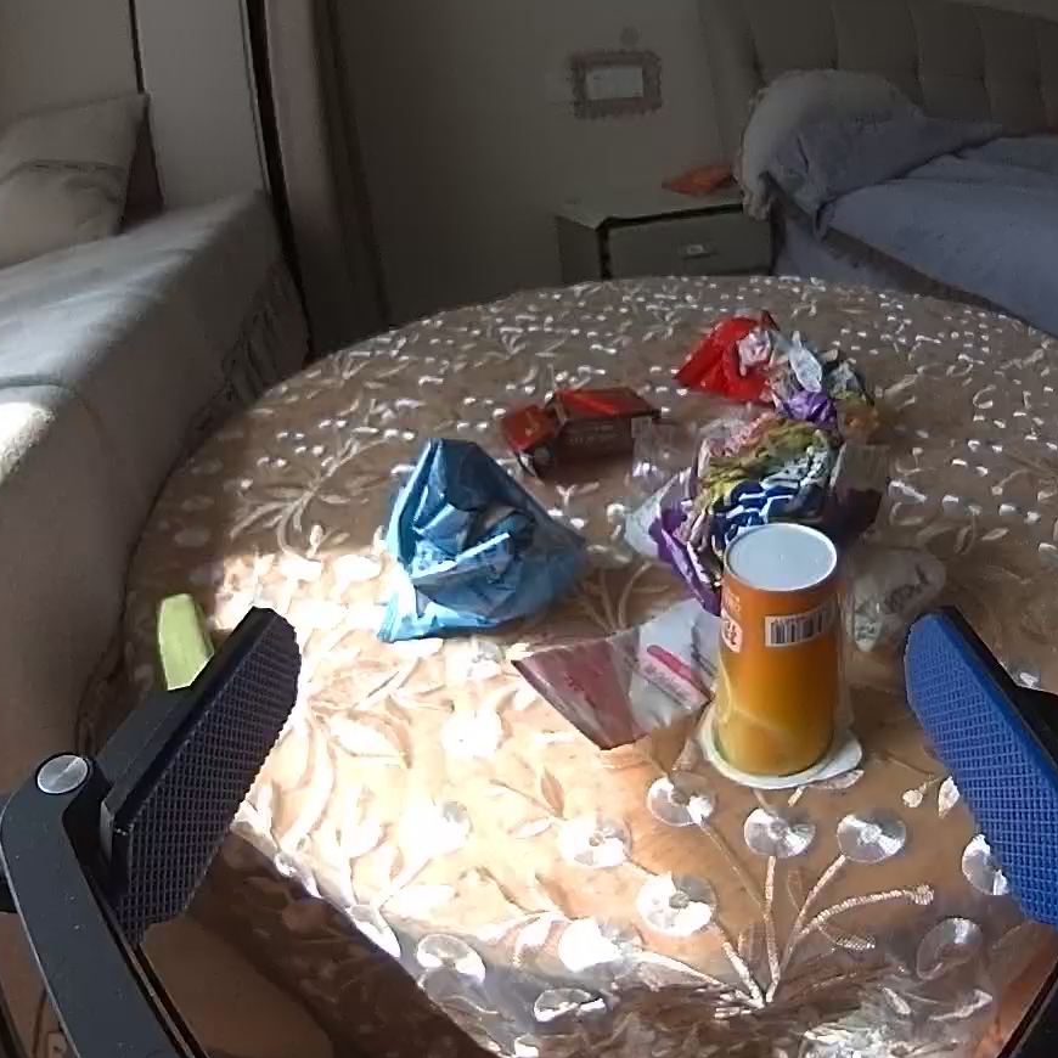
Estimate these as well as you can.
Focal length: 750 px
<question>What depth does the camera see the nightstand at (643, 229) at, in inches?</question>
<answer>70.4 in</answer>
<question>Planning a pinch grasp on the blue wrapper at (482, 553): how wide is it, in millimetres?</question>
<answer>92 mm</answer>
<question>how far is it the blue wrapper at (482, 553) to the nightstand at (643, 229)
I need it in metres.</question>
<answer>1.577 m</answer>
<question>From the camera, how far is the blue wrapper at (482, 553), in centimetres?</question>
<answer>30.7 cm</answer>
